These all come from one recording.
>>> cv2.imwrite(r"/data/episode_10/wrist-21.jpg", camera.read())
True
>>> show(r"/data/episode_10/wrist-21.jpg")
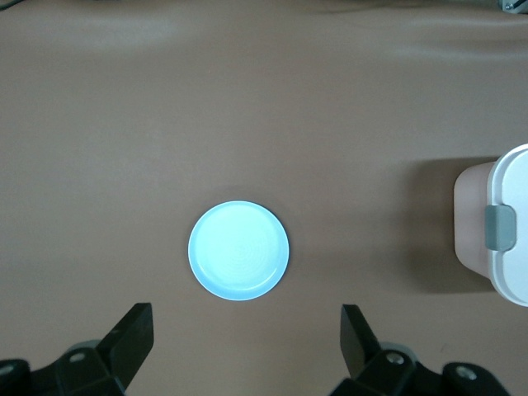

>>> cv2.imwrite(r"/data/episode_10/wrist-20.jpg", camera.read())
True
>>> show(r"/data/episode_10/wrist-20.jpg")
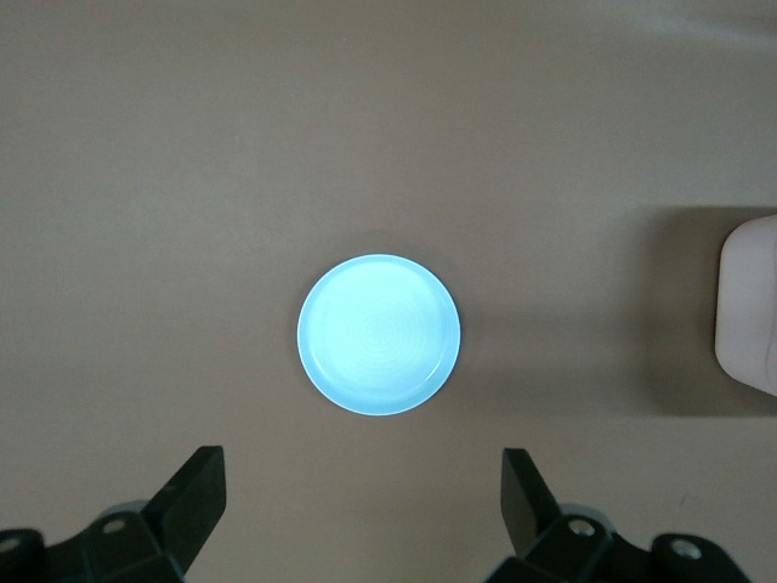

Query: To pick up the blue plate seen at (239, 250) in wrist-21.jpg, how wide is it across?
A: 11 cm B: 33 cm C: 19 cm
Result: C
